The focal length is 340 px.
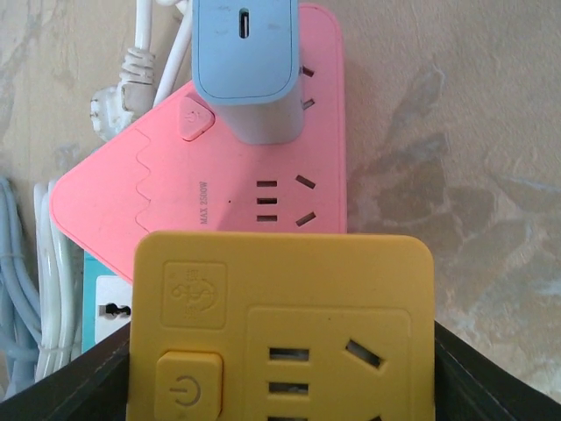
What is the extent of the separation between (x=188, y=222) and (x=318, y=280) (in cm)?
8.0

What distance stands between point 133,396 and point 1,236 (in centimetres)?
25.8

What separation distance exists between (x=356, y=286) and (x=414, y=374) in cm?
2.0

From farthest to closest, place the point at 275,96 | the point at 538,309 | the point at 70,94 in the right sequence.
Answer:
1. the point at 70,94
2. the point at 538,309
3. the point at 275,96

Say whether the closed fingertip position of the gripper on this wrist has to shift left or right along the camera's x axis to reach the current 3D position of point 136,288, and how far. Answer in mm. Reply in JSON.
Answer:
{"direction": "left", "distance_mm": 30}

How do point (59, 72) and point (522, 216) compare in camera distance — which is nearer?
point (522, 216)

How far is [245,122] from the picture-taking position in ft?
0.349

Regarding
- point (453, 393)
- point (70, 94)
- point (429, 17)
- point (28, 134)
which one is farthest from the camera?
point (28, 134)

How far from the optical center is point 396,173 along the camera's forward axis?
0.141 metres

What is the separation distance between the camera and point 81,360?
0.063 meters

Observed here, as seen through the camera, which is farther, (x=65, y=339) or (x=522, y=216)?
(x=65, y=339)

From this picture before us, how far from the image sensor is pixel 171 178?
0.458 feet

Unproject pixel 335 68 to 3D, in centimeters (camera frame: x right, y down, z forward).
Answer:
(2.1, -5.3, 13.0)

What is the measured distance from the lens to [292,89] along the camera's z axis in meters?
0.092

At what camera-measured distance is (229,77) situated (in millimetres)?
93

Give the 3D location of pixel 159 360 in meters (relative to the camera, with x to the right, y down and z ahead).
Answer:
(-0.024, 0.030, 0.068)

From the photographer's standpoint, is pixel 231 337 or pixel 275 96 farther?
pixel 275 96

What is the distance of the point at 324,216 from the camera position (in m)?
0.130

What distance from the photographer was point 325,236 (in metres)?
0.070

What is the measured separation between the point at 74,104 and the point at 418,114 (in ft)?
0.778

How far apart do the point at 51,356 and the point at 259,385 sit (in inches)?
7.33

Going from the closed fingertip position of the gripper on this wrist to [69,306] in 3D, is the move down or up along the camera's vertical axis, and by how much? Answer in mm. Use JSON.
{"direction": "down", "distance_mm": 22}

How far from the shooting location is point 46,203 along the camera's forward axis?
0.184m

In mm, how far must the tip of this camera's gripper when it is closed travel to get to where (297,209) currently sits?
50

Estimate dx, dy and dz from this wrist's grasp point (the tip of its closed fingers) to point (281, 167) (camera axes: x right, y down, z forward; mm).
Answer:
(0, -49, 38)

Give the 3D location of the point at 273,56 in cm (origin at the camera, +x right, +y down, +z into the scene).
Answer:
(-0.2, -4.1, 9.2)
